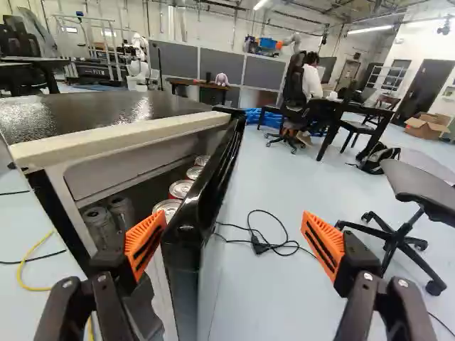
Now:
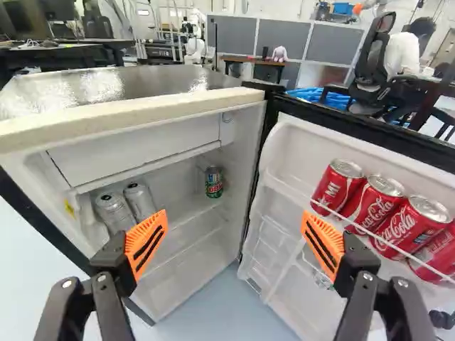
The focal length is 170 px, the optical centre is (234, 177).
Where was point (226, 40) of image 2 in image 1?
[170, 64]
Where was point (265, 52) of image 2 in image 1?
[208, 77]
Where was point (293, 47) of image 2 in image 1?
[232, 74]
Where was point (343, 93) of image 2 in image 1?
[276, 112]
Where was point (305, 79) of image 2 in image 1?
[245, 100]
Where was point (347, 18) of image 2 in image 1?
[272, 52]
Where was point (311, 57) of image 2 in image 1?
[247, 83]
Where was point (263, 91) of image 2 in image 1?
[229, 114]
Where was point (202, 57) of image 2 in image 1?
[147, 79]
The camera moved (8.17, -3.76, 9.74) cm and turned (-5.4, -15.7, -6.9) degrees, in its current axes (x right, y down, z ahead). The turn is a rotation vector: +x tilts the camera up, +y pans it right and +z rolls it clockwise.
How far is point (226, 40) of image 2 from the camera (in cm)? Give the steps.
In image 1: (170, 64)
Lens distortion: small
Without the rotation = (170, 64) rotated by (5.4, 15.7, 6.9) degrees = (232, 42)
Parallax in x = 232 - 226 = 6 px, too small to triangulate
Estimated depth ≈ 282.9 cm
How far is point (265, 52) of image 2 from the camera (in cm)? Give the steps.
In image 1: (208, 77)
Lens distortion: small
Without the rotation = (208, 77) rotated by (5.4, 15.7, 6.9) degrees = (269, 54)
Parallax in x = 269 - 265 = 4 px, too small to triangulate
Estimated depth ≈ 290.5 cm
